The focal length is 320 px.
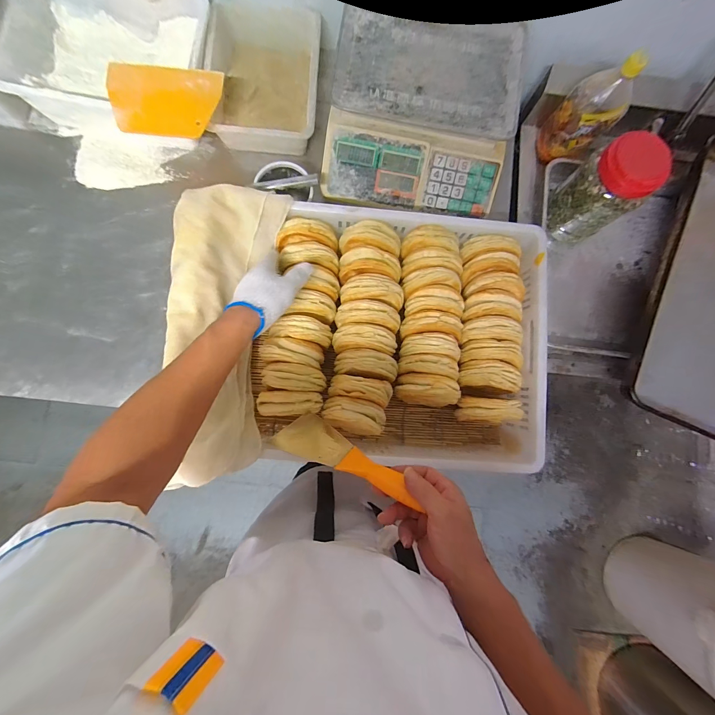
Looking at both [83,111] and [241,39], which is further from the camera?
[241,39]

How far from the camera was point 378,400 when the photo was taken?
20.15 inches

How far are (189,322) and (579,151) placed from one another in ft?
2.822

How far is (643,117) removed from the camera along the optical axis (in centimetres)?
72.2

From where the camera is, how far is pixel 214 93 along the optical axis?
1.863 feet

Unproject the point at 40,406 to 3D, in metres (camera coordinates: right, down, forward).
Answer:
(-1.406, 0.216, 1.406)

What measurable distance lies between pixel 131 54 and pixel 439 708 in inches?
45.71

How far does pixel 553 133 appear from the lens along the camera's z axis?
67.1 cm

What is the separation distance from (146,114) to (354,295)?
484 millimetres

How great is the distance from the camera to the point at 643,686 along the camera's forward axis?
4.509ft

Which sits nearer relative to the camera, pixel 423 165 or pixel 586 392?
pixel 423 165

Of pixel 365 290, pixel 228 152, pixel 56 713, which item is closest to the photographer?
pixel 56 713

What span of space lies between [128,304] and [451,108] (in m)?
0.702

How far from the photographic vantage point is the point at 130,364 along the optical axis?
1.948 ft

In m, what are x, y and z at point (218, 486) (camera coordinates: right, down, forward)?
(-0.656, 0.605, 1.490)

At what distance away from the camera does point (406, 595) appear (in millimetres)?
308

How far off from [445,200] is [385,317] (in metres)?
0.291

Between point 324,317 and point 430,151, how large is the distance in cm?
37.5

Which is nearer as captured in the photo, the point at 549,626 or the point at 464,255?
the point at 464,255

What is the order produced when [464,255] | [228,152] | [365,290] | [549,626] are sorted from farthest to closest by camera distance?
1. [549,626]
2. [228,152]
3. [464,255]
4. [365,290]

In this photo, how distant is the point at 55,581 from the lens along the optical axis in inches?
7.84

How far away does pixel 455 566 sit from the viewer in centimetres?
33.9

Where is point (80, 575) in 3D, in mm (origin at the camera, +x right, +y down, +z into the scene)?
(-181, 143, 208)
